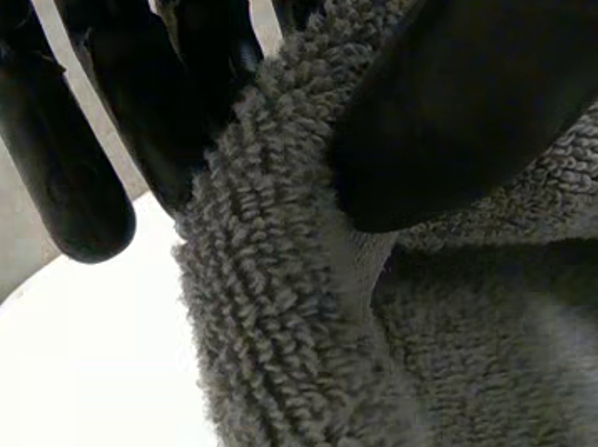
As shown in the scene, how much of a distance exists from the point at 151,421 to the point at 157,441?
17 millimetres

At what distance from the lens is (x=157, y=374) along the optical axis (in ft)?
1.246

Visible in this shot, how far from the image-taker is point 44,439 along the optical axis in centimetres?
38.0

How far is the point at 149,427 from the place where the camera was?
344mm

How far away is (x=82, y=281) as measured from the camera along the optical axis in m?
0.541

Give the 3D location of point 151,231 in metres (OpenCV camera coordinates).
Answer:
(-0.124, 0.007, 0.546)

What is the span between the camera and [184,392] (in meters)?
0.354

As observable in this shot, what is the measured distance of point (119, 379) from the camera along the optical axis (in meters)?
0.394

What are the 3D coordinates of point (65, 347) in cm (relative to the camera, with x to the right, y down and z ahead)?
(-16.6, 8.9, 46.1)

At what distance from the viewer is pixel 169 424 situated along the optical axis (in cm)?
33.9

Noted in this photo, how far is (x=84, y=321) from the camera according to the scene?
18.80 inches

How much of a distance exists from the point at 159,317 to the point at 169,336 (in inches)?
1.02

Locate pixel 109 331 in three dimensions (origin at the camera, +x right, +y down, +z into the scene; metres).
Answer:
(-0.131, 0.075, 0.447)

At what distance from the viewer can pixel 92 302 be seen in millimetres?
497
